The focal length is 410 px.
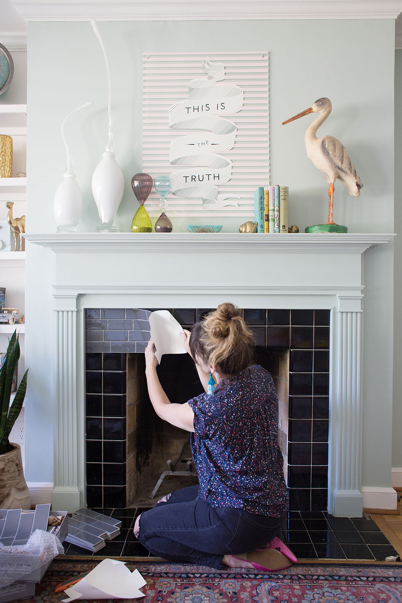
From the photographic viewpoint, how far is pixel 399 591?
4.81ft

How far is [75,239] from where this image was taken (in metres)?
1.88

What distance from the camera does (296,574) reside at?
1.54 meters

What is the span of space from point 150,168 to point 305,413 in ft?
4.72

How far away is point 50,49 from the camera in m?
2.04

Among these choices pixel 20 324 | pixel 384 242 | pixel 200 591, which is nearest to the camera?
pixel 200 591

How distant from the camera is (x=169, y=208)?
6.72 feet

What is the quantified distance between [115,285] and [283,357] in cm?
93

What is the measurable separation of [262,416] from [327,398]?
676 mm

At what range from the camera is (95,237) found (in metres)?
1.86

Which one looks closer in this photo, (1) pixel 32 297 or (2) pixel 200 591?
(2) pixel 200 591

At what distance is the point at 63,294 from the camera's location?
77.4 inches

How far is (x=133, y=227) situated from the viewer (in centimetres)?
195

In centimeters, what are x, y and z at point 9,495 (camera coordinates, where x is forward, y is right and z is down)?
(182, -86, 87)

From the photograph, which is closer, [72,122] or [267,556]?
[267,556]

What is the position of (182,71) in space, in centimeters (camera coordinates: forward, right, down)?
(203, -9, -115)

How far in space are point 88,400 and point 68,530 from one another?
559 millimetres

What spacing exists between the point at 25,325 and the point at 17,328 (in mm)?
243

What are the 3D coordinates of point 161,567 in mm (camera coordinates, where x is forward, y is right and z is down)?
(1574, -154, 1026)

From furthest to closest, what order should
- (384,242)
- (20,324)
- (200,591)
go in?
(20,324), (384,242), (200,591)

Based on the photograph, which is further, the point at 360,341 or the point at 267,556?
the point at 360,341

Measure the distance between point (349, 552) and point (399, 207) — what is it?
178cm

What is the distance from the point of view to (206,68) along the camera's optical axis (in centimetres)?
203
